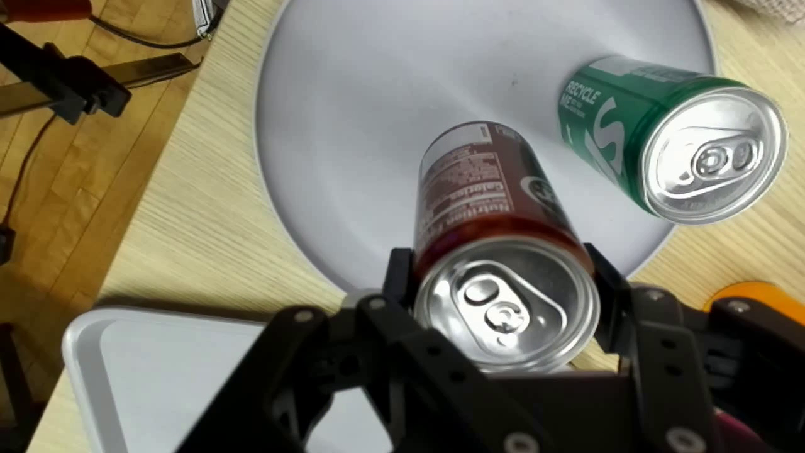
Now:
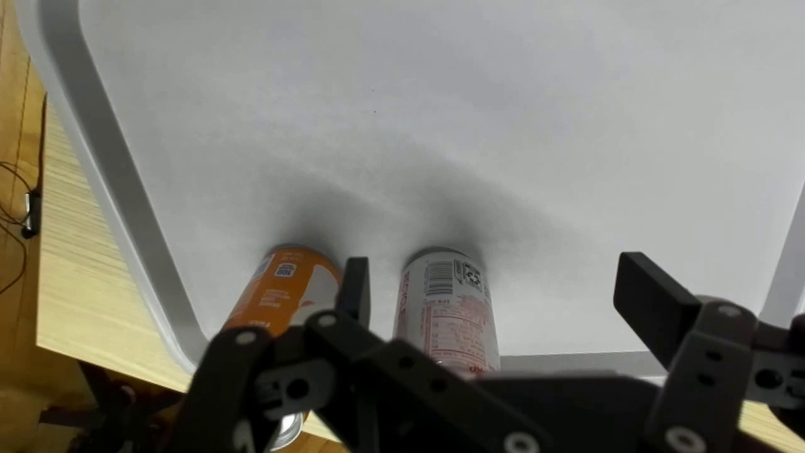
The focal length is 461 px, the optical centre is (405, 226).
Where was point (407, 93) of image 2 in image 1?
hidden
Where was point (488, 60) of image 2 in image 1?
hidden
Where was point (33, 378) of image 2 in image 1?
out of view
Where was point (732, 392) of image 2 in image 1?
on the gripper
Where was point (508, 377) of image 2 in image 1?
on the gripper
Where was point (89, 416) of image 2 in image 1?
out of view
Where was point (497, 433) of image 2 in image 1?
on the gripper
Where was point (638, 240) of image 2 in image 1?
out of view
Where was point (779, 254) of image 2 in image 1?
out of view
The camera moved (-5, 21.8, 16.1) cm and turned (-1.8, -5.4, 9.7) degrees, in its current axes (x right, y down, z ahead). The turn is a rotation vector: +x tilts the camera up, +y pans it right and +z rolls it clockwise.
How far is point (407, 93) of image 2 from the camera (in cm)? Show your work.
In image 1: hidden, so can't triangulate
Estimated depth ≈ 24.0 cm
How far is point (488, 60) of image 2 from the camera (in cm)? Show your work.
In image 1: hidden, so can't triangulate
Estimated depth ≈ 22.9 cm
